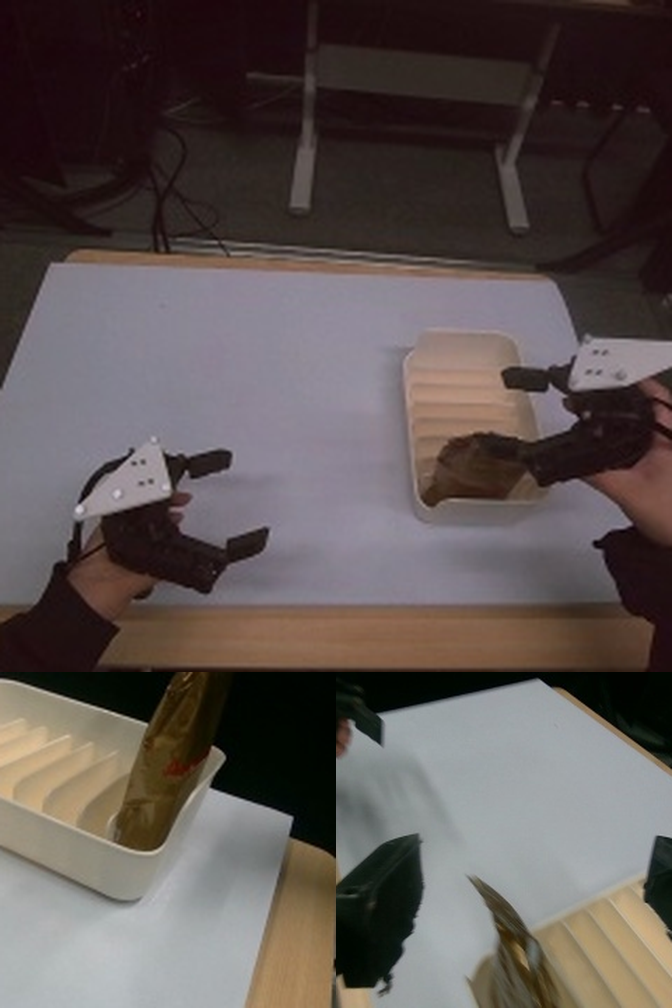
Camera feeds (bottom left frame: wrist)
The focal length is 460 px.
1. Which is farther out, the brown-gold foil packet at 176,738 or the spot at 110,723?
My answer is the spot at 110,723.
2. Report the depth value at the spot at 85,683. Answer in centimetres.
I'd say 107.2 centimetres.
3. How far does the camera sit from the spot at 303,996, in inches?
Maybe 13.2 inches.
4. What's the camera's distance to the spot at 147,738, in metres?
It's about 0.299 metres away.
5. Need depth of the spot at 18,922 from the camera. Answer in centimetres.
The depth is 28.5 centimetres.
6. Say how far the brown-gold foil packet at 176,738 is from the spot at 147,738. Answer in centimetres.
I get 2.0 centimetres.
